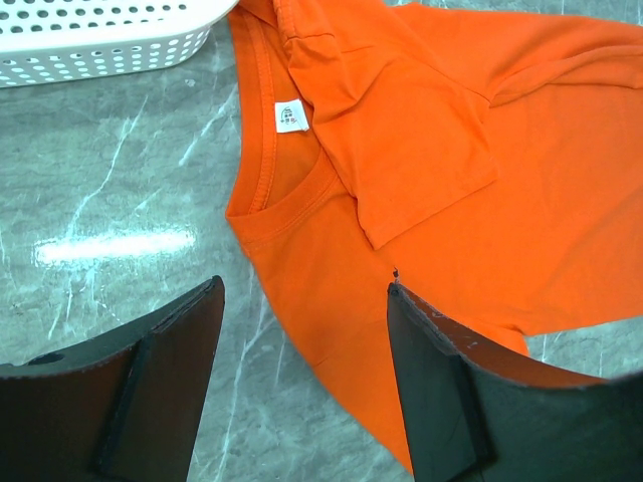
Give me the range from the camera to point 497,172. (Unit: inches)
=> 14.9 inches
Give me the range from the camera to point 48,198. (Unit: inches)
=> 10.6 inches
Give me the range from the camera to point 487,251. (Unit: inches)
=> 14.5 inches
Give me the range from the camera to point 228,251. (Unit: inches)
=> 11.9 inches
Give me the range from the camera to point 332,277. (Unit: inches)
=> 12.6 inches
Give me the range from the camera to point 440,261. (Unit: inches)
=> 13.9 inches
